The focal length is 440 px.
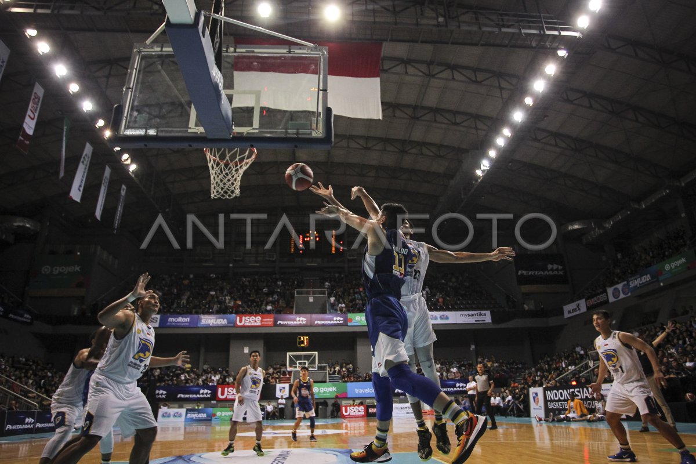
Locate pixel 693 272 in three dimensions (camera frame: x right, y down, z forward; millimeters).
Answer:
(15031, 1751, 19328)

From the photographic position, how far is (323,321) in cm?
2733

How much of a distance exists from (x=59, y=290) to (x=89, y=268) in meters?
2.32

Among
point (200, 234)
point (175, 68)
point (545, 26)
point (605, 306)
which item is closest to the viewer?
point (175, 68)

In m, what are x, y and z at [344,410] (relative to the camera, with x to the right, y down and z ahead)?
(-0.15, 8.64, 21.48)

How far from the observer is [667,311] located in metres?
22.0

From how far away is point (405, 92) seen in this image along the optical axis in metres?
20.6

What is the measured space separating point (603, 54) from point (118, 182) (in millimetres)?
26202

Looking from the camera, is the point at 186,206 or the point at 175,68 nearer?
the point at 175,68

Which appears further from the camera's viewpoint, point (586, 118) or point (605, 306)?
point (605, 306)

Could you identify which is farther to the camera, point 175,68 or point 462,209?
point 462,209

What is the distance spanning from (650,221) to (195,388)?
2824 cm

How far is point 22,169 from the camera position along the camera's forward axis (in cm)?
2397

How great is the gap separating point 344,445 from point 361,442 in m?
0.44

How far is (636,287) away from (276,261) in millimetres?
24144

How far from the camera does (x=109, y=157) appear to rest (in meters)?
23.0

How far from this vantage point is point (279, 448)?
8.30m

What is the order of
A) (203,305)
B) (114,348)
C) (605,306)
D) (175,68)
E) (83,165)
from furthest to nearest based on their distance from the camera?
(203,305) > (605,306) > (83,165) > (175,68) > (114,348)

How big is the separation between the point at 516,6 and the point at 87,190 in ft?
84.7

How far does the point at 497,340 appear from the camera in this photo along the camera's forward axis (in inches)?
1232

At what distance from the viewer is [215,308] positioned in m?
28.7

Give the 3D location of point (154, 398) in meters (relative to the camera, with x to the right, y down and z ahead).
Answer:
(-9.72, 8.38, 22.34)

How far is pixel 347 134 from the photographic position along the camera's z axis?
81.4ft
